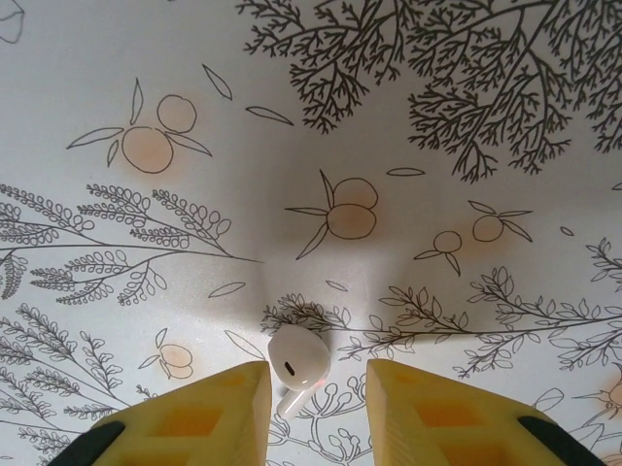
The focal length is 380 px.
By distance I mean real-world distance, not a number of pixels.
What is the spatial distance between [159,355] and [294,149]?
0.242 feet

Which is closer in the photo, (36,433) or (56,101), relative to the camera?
(56,101)

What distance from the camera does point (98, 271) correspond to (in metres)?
0.099

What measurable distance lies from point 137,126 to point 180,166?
0.039ft

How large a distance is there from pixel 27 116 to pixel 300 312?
3.03 inches

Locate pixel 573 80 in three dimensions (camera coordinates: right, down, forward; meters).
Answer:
(0.049, -0.029, 0.070)

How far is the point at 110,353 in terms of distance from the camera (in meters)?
0.112

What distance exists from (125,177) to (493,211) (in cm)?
8.3

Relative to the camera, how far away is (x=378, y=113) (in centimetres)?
7.6

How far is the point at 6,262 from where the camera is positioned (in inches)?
3.95

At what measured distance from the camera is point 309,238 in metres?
0.089

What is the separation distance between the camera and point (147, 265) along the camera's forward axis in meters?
0.097

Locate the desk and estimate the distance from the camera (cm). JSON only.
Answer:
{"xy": [466, 263], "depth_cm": 8.9}

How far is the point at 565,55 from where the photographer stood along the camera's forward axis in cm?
6.9

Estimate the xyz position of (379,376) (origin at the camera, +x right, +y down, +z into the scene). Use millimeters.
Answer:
(14, 30, 79)

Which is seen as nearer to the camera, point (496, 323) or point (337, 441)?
point (496, 323)

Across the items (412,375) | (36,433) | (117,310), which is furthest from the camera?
(36,433)

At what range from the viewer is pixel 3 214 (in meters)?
0.094
